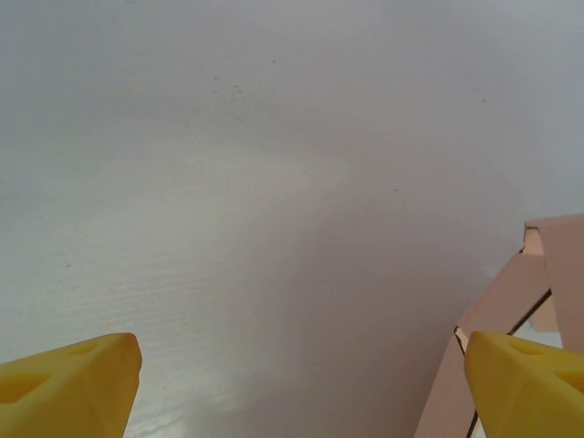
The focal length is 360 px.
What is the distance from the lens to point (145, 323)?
0.16m

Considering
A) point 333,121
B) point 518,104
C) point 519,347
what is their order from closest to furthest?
point 519,347 → point 333,121 → point 518,104

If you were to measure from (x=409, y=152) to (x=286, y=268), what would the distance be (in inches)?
4.55

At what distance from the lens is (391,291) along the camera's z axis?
0.743 ft

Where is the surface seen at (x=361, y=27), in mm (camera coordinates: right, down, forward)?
(44, -116, 216)

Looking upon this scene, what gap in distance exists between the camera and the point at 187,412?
164mm

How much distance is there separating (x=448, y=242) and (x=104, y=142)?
22.3cm

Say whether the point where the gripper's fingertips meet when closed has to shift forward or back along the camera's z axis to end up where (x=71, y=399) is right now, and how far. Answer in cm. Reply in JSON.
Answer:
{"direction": "back", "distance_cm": 2.5}

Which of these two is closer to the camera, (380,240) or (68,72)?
(68,72)

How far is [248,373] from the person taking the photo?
179 millimetres

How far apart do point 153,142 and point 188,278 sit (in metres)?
0.06

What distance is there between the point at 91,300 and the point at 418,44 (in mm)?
246

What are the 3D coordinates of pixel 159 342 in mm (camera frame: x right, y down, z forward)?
(-58, 55, 159)

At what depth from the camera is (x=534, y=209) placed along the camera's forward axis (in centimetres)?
31.0

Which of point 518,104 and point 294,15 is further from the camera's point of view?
point 518,104

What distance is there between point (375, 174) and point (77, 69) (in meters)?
0.16

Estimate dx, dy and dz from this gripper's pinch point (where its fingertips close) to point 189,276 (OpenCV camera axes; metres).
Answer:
(-0.048, -0.008, 0.073)

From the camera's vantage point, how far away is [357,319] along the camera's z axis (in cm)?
21.3

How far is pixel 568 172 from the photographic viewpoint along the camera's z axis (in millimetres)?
339

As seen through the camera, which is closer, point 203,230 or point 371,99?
point 203,230

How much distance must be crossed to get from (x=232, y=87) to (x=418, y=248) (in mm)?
156

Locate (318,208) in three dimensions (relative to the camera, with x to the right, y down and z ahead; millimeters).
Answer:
(17, -6, 200)

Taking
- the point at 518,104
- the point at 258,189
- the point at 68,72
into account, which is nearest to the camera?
the point at 68,72

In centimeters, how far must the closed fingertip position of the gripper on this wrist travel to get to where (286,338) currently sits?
10.1

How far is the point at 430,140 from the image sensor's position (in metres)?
0.24

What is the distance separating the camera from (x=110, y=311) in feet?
0.49

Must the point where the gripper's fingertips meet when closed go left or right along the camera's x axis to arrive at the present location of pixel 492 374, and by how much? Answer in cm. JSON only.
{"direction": "right", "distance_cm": 4.5}
